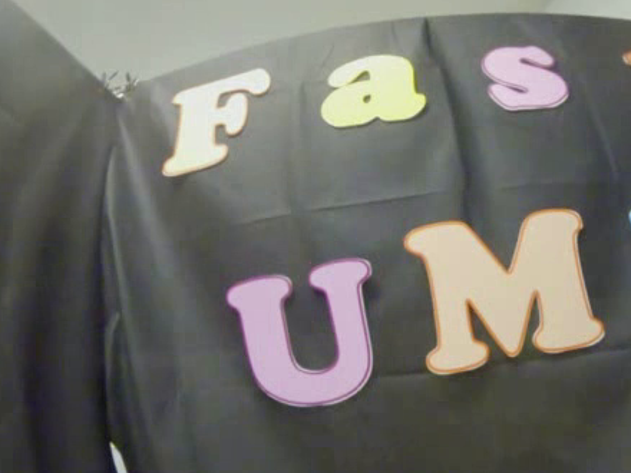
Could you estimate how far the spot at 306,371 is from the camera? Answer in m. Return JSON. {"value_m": 0.846}
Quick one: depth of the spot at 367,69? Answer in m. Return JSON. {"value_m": 1.049}
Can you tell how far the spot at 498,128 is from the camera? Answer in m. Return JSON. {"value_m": 0.931}
